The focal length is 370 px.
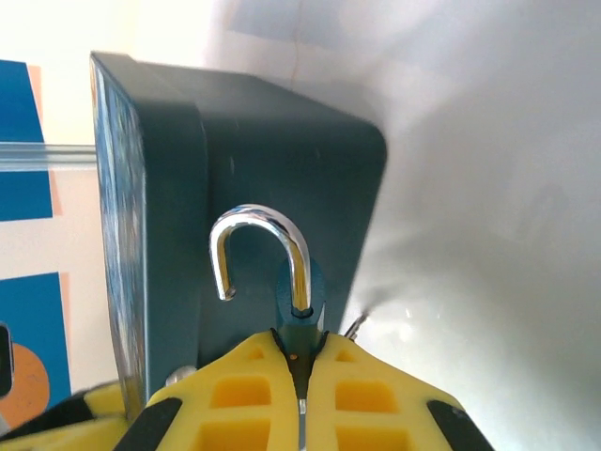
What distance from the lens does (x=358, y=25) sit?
0.405ft

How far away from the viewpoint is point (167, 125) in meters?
0.080

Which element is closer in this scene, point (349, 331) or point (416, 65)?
point (416, 65)

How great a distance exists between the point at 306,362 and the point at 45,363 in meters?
0.760

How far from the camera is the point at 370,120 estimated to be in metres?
0.122

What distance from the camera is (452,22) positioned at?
0.307 ft

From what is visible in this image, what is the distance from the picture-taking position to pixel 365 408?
0.071 metres

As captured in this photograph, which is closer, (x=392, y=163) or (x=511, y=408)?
(x=511, y=408)

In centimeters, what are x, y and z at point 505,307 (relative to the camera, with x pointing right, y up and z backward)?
(5.0, -2.0, -8.9)

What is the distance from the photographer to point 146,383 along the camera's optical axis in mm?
110

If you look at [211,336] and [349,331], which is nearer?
[211,336]

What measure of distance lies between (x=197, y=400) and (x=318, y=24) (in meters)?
0.136

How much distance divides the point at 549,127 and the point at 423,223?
0.133 ft

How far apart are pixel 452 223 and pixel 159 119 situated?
0.078 m

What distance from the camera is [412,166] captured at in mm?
109

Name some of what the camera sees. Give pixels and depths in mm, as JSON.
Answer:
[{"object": "padlock", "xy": [318, 292], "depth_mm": 84}, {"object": "key", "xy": [355, 327], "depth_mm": 137}]

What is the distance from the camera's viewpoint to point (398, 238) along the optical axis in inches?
4.58

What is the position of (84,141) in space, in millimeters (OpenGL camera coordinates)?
(-426, 165, -731)
